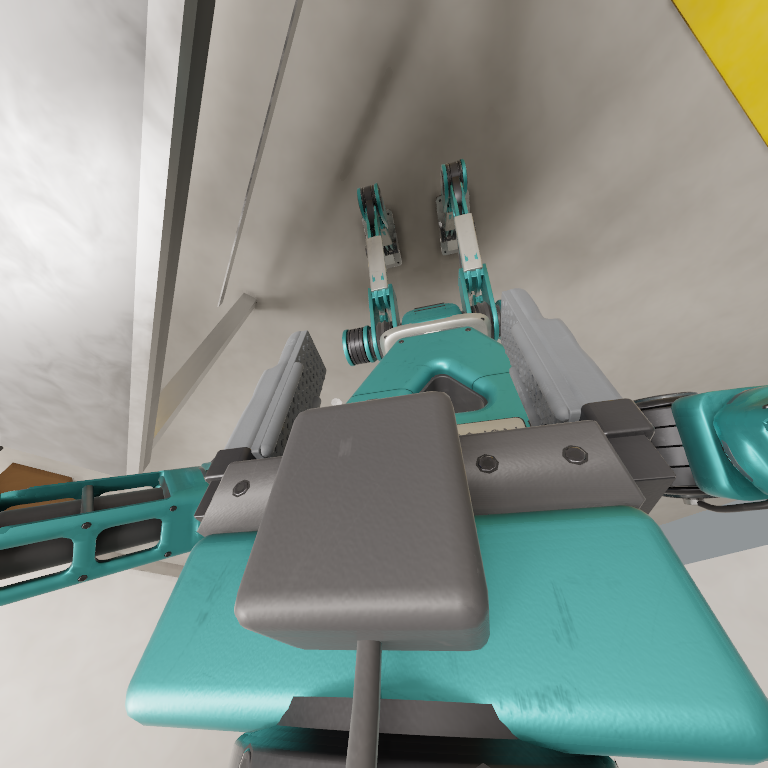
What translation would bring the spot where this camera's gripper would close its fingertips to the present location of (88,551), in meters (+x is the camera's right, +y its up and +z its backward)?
(-0.254, -0.163, -0.093)

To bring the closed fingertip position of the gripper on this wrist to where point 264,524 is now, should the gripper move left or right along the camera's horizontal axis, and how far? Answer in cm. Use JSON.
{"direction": "left", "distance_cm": 2.8}

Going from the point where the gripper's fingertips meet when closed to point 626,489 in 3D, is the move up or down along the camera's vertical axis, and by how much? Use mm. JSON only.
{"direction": "down", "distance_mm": 45}

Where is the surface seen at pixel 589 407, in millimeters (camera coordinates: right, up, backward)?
(55, -6, -80)

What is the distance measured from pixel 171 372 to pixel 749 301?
9.319 ft

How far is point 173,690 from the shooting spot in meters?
0.050

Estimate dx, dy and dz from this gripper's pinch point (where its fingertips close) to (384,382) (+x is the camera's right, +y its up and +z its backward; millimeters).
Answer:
(-10, -23, -265)

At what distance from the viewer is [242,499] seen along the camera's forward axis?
0.075 m

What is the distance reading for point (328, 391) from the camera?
1774 mm

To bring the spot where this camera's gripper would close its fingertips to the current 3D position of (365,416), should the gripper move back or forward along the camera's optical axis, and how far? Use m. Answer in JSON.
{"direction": "back", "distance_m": 0.101}

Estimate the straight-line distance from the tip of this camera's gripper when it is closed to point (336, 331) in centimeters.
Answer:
138.0

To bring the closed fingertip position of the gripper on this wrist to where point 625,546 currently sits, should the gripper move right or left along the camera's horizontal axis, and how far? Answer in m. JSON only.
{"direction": "right", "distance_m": 0.029}

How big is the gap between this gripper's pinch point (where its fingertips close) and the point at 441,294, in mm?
1269

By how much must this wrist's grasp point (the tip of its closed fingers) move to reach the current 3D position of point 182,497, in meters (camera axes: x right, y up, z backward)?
(-0.204, -0.135, -0.135)

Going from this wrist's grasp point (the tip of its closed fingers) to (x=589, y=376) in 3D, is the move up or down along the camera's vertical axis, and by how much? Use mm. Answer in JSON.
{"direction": "down", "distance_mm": 23}

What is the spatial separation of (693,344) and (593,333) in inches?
19.89

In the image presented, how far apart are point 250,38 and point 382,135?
0.426 meters

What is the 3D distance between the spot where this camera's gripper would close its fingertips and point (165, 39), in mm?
341

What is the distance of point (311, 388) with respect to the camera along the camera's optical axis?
147mm

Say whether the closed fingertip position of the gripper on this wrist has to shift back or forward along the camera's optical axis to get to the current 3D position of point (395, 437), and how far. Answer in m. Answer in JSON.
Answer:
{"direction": "back", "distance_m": 0.106}
